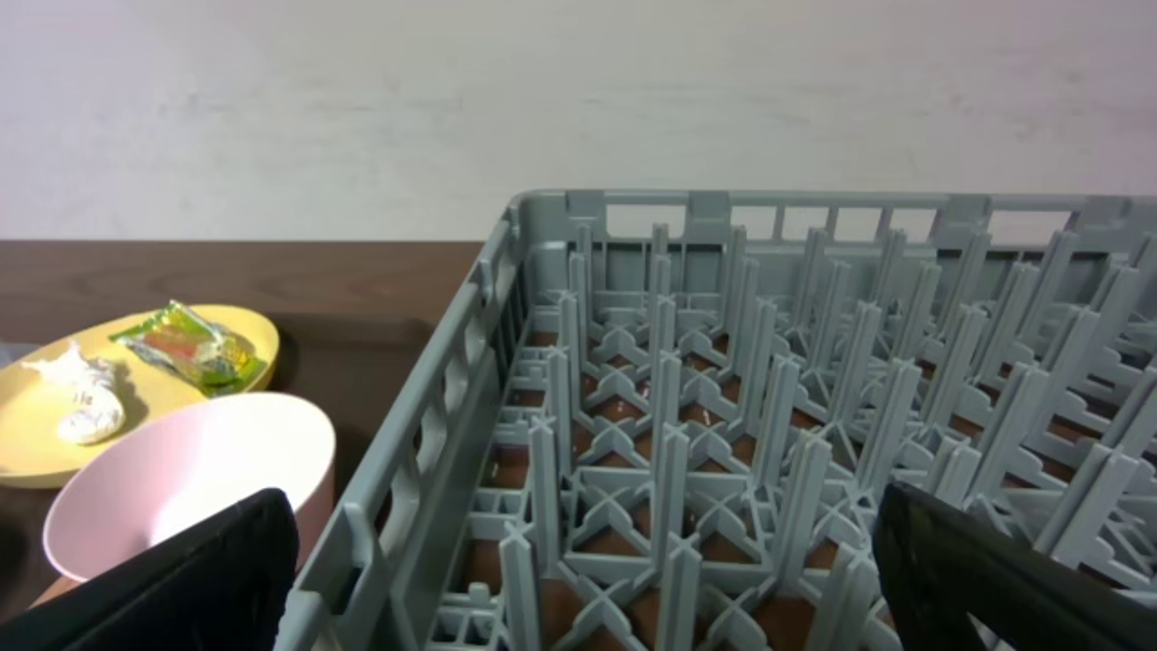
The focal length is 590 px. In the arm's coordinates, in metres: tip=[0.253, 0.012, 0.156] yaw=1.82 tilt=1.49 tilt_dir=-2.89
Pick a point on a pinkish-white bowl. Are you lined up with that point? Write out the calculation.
Pinkish-white bowl: pixel (181, 480)
Spot straight below the gripper: below the image
Offset right in the image ≈ -0.214 m
Offset up in the image ≈ 0.160 m
Image right, in the arm's axes = (cos(yaw), sin(yaw)) = (cos(1.82), sin(1.82)) = (-0.247, 0.969)
Image up, in the arm's axes = (-sin(yaw), cos(yaw)) = (-0.969, -0.247)
Move = offset right × image right + offset up × image up = -0.214 × (-0.247, 0.969) + 0.160 × (-0.969, -0.247) = (-0.102, -0.247) m
Target = tip + move = (0.253, 0.012) + (-0.102, -0.247) = (0.151, -0.235) m
Length of the move = √((-0.102)² + (-0.247)²) = 0.267 m
Lined up (within 0.02 m)? 0.267 ≥ 0.02, so no
